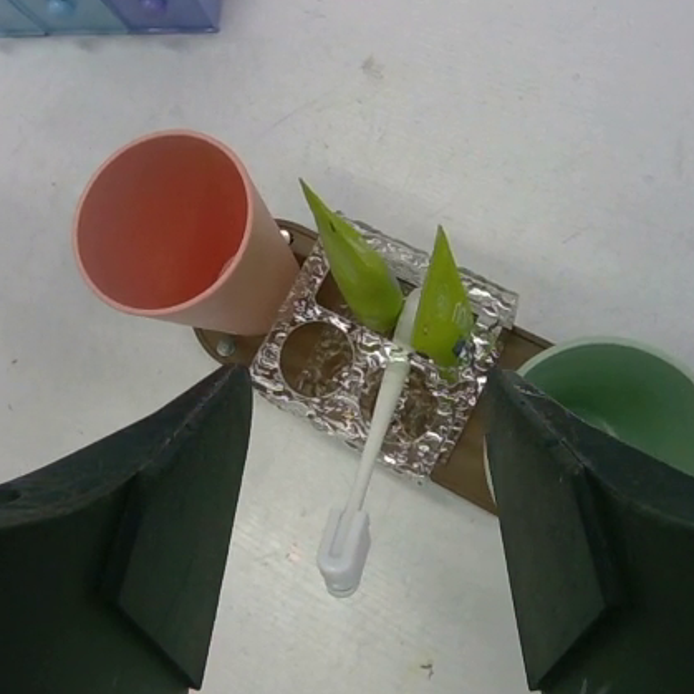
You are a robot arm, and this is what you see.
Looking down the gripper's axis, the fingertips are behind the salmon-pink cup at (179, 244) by 18.2 cm.
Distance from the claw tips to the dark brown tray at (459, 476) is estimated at 23.5 cm.
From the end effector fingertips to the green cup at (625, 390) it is 18.3 cm.
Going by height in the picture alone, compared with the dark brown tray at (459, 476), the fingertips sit higher.
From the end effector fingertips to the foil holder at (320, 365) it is 16.5 cm.
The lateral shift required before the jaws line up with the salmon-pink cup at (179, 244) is 11.0 cm to the left.
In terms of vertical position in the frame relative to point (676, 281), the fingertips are further down.
